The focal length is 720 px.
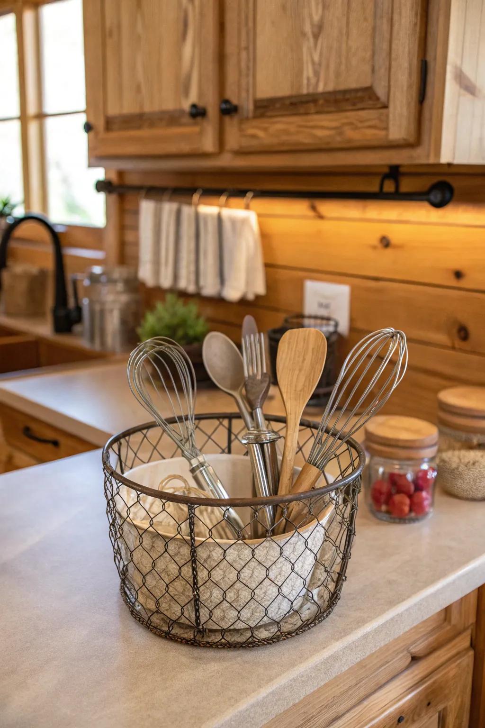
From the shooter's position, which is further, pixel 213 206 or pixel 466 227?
pixel 213 206

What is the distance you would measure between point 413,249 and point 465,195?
0.52ft

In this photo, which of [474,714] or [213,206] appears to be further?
[213,206]

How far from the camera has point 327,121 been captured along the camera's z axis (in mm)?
1197

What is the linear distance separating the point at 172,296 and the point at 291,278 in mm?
298

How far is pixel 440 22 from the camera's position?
103 centimetres

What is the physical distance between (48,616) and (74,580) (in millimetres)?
74

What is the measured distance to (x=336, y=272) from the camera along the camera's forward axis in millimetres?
1618

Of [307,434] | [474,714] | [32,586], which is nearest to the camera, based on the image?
[32,586]

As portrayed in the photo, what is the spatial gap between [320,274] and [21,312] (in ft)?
4.42

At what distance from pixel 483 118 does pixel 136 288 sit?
3.94 feet

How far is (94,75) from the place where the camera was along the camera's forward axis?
1682 millimetres

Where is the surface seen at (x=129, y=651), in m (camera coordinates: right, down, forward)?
(-0.11, 0.28, 0.71)

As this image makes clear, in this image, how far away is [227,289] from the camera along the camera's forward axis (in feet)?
5.83

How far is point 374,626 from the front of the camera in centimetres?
75

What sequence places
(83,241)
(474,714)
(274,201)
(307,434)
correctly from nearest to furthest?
1. (474,714)
2. (307,434)
3. (274,201)
4. (83,241)

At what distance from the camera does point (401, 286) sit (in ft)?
4.87

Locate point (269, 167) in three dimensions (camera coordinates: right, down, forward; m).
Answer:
(0.05, -0.38, 1.39)

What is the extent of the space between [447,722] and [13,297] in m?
2.06

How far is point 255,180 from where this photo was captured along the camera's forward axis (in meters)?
1.76

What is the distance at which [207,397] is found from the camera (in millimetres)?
1612

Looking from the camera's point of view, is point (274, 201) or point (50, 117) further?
point (50, 117)

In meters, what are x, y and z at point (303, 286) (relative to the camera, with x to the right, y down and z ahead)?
(0.14, -0.18, 1.70)
